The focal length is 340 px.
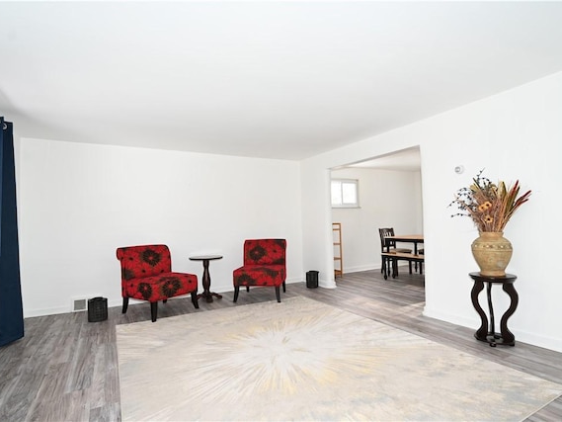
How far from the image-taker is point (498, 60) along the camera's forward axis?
258 cm

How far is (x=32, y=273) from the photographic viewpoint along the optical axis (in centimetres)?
455

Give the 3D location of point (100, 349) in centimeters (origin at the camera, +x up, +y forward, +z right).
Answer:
(-132, 323, -172)

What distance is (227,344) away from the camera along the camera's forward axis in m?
3.25

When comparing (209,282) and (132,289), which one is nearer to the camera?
(132,289)

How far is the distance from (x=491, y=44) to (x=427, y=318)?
2.89 m

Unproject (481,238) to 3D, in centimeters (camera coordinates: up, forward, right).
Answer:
(-26, 309, 186)

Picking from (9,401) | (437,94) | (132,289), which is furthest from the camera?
(132,289)

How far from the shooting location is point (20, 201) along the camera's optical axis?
4512 millimetres

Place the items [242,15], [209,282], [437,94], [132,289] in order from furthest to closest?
1. [209,282]
2. [132,289]
3. [437,94]
4. [242,15]

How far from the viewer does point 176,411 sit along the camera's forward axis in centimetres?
210

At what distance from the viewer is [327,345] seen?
10.3 feet

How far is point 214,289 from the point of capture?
5719 mm

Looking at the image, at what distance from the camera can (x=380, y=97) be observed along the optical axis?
3295mm

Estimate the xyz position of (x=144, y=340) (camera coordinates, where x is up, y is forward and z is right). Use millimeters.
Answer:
(-1316, 3443, -1385)

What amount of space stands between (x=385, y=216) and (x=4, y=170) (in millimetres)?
7208

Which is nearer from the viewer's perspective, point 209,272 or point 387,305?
point 387,305

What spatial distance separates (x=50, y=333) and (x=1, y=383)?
1305 millimetres

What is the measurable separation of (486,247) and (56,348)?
415 centimetres

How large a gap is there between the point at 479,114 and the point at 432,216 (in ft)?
4.00

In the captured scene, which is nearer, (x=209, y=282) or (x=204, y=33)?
(x=204, y=33)

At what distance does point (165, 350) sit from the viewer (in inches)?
124

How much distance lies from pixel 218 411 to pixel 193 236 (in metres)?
3.75
